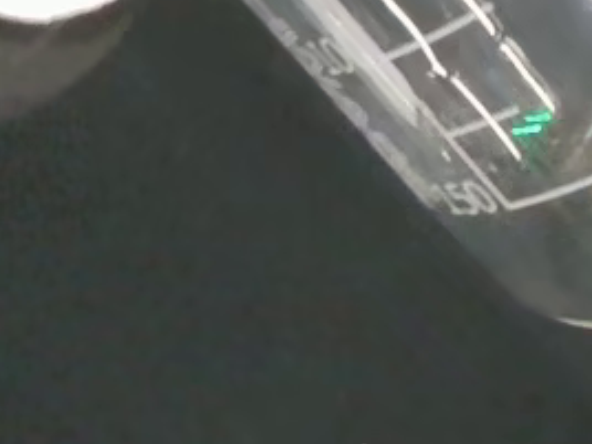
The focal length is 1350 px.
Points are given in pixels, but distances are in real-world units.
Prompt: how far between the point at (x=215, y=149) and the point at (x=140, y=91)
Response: 0.8 inches

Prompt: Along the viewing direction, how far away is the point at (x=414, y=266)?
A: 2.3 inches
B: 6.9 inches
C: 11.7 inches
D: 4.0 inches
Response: C

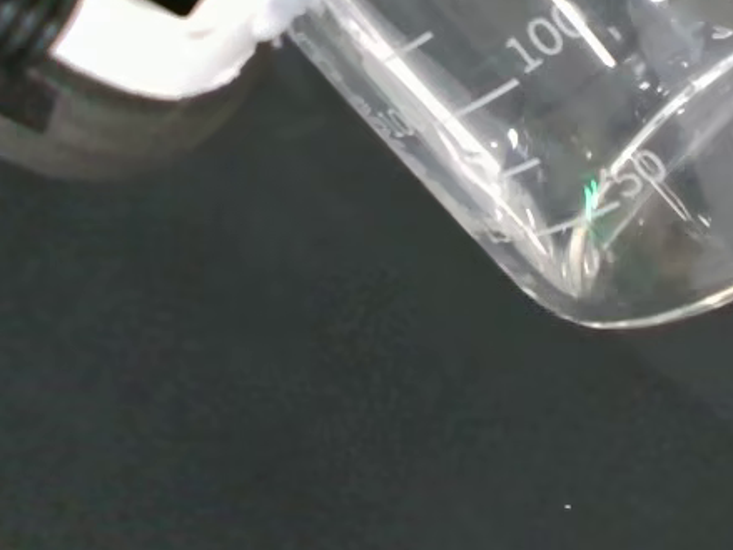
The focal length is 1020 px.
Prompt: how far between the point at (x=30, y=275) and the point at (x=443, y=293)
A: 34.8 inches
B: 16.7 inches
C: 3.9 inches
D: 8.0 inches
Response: C

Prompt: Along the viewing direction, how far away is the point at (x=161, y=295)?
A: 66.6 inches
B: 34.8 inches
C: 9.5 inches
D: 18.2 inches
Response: C

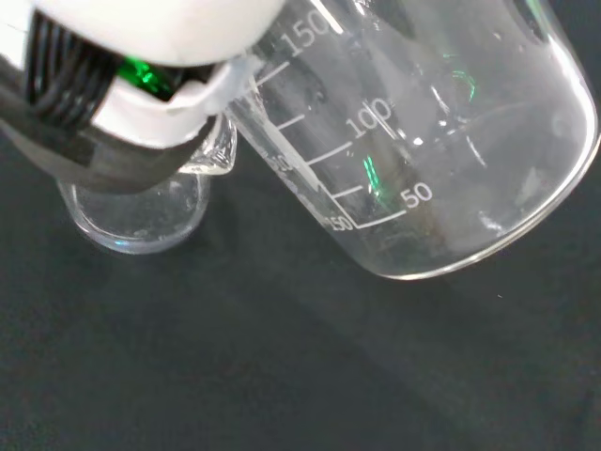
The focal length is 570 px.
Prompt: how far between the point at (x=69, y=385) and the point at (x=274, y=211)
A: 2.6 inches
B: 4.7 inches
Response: B

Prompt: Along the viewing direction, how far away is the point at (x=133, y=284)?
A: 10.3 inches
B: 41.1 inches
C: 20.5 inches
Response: A

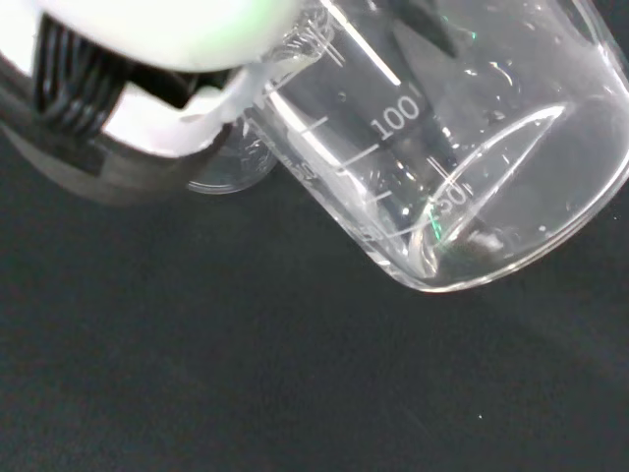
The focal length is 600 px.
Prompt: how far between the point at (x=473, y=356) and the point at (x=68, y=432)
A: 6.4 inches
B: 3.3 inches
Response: A

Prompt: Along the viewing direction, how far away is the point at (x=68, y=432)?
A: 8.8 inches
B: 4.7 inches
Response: A

